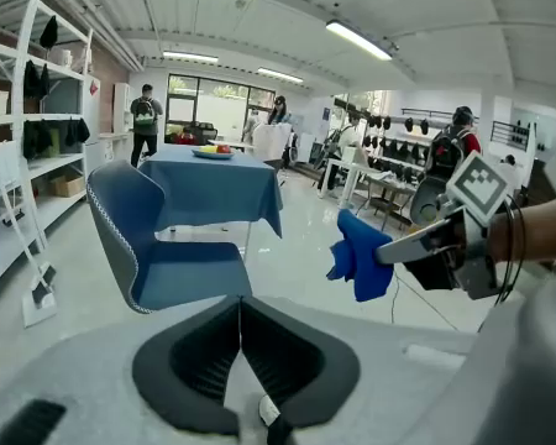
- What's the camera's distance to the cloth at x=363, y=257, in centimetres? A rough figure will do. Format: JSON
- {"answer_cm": 25}
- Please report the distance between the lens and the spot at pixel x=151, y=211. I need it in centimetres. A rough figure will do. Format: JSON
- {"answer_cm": 61}
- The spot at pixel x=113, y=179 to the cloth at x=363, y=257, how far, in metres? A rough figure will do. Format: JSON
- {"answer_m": 0.59}
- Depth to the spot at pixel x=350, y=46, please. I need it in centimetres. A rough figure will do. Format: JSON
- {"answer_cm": 248}
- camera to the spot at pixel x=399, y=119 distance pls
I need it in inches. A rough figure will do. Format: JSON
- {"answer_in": 122}
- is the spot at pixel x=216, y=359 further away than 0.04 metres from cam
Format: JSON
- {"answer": true}
